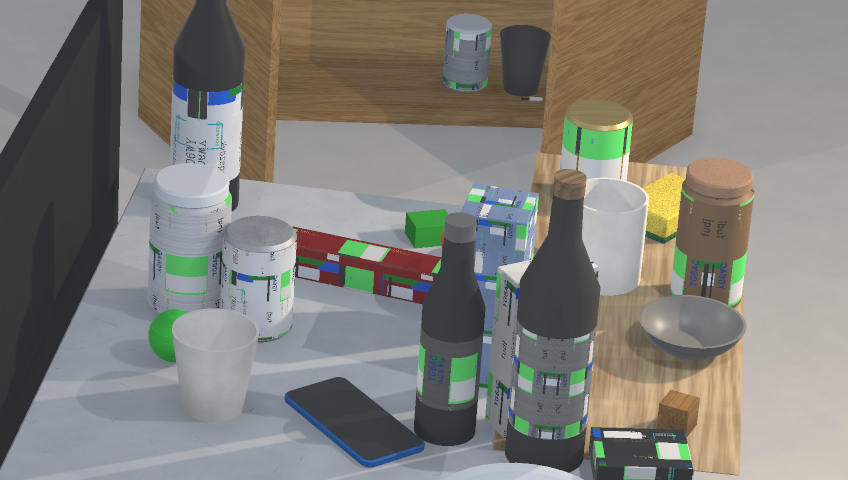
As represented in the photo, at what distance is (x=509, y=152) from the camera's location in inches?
208.00

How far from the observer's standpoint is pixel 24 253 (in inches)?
129.13

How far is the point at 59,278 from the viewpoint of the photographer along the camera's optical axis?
11.370ft

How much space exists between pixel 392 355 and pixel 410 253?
0.157 m

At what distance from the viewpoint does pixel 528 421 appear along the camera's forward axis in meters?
3.164

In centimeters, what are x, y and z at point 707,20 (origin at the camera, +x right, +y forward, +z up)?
(49.0, 578.5, 38.0)

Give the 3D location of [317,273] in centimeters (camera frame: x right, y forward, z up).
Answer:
(-11.1, 349.1, -3.5)

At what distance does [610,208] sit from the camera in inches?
139.69

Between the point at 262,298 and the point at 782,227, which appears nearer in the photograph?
the point at 262,298

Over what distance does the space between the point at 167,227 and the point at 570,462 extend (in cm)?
48.5

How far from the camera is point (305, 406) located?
325.6 cm

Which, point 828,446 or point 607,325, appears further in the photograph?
point 828,446

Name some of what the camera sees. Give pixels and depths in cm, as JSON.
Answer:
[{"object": "phone", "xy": [354, 422], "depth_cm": 323.5}, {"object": "block", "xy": [678, 412], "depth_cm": 325.3}]

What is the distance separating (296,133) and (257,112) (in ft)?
1.245

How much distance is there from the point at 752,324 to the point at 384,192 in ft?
2.106

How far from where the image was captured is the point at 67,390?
3270 mm

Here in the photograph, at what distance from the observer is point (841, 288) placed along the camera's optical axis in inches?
195.04

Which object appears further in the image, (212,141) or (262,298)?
(212,141)
